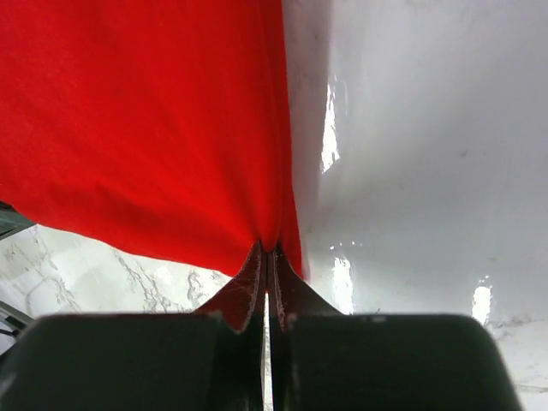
Q: Is the gripper pointing at the red cloth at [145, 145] tightly enough, meaning within 40mm?
(A) No
(B) Yes
A: A
Q: Along the direction of approach, how far does the red cloth lie ahead of the tips?
(A) 64mm
(B) 44mm
(C) 30mm
A: B
